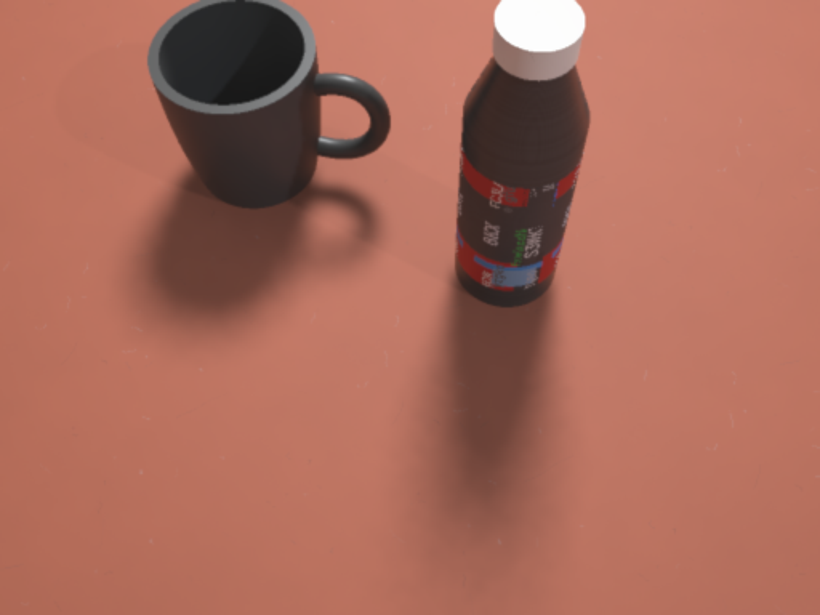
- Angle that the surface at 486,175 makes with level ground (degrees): 89 degrees
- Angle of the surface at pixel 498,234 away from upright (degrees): 0 degrees
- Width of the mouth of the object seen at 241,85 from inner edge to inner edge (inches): 2.5 in
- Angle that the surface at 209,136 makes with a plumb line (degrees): 2 degrees
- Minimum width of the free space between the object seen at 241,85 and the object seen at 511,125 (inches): 1.9 in
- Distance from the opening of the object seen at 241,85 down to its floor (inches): 2.9 in
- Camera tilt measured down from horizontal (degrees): 60 degrees
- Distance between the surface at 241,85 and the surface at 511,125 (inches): 7.4 in
